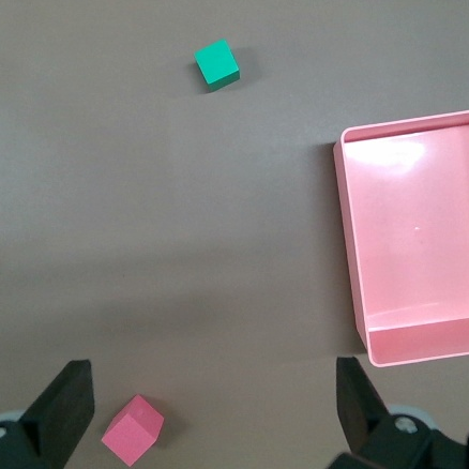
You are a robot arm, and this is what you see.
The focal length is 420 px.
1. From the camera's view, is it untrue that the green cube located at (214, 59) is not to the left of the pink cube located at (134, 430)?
No.
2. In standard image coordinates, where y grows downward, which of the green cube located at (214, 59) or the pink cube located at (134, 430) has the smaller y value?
The green cube.
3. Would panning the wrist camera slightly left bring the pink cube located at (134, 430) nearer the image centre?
Yes.
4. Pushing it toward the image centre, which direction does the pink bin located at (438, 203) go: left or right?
Left.
